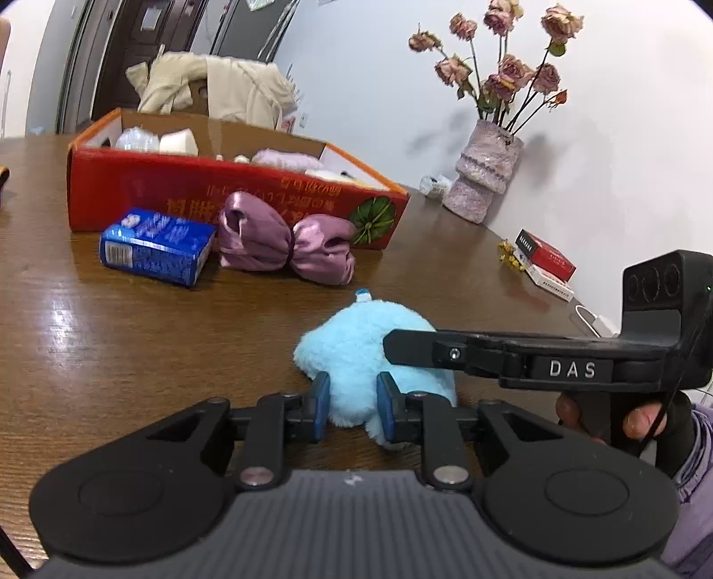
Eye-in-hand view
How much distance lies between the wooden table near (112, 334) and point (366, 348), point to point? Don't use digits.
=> five inches
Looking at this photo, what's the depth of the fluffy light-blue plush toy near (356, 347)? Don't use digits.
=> six inches
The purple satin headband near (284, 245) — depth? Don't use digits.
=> nine inches
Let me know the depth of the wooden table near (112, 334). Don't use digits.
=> six inches
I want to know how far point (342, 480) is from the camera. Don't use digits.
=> two inches
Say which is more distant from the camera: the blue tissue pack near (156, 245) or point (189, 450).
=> the blue tissue pack near (156, 245)
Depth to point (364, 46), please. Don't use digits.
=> forty-nine inches
